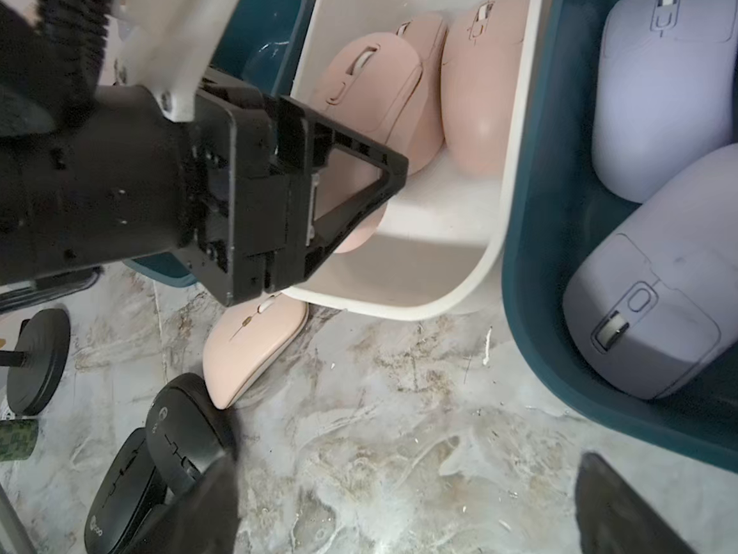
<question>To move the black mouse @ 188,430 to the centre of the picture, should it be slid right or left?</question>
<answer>right</answer>
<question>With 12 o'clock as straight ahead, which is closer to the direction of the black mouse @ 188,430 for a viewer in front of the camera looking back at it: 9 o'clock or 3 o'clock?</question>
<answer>3 o'clock</answer>
